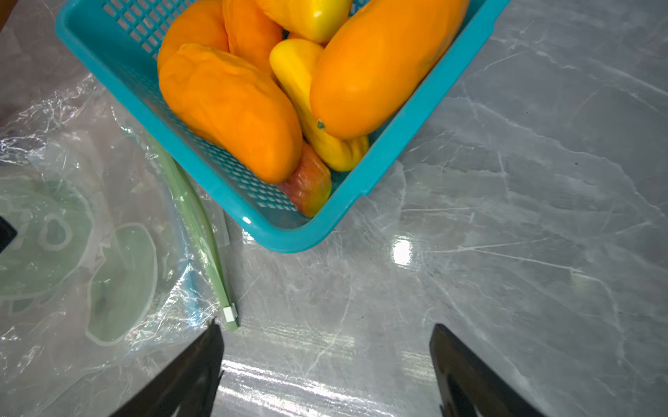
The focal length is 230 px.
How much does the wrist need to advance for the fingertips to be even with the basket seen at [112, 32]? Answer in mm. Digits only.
241
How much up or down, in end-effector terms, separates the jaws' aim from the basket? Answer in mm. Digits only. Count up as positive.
+130
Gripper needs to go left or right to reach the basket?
left
